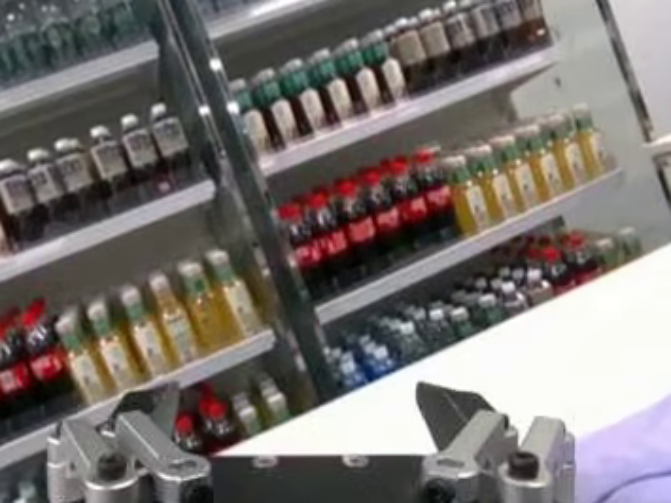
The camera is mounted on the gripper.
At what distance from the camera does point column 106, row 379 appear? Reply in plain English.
I'd estimate 4.2ft.
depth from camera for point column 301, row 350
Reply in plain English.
Close to 4.3ft.
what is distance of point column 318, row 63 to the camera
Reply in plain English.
Maybe 4.9ft.
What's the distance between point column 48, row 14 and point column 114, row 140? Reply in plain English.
It comes to 1.1ft.
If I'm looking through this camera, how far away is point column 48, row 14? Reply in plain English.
I'd estimate 4.3ft.
